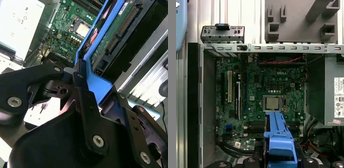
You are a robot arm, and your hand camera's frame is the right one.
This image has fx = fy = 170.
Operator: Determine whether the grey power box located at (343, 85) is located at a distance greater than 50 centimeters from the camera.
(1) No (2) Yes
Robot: 1
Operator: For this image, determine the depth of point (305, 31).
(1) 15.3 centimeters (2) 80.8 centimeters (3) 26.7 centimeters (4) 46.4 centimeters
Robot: 4
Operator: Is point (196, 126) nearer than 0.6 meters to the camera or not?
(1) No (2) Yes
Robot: 2
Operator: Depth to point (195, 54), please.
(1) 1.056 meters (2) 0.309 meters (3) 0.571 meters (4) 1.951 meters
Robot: 2
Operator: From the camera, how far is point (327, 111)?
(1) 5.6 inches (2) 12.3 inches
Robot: 2
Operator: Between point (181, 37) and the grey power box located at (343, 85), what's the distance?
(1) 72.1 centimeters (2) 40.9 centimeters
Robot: 2
